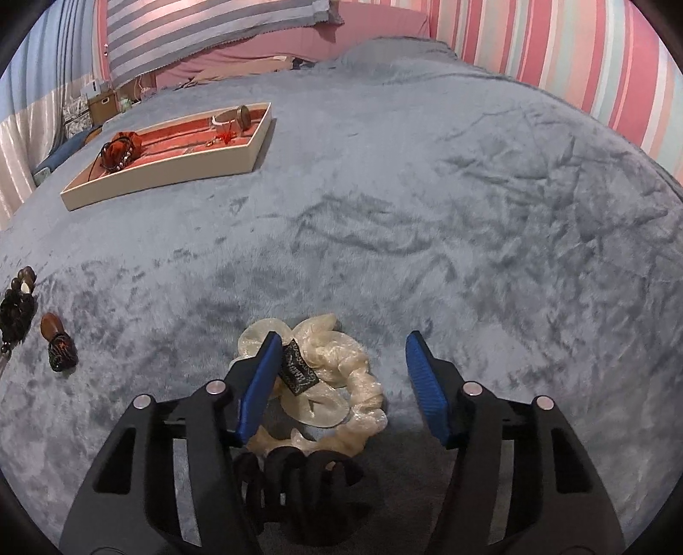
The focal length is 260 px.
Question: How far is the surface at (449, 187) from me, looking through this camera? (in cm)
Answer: 23cm.

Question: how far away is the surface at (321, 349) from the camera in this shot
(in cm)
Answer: 11cm.

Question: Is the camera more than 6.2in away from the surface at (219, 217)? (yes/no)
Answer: Yes.

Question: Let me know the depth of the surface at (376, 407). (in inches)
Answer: 4in.

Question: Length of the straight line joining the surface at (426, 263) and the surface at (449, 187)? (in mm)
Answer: 104mm.

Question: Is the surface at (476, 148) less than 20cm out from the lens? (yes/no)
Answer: No.

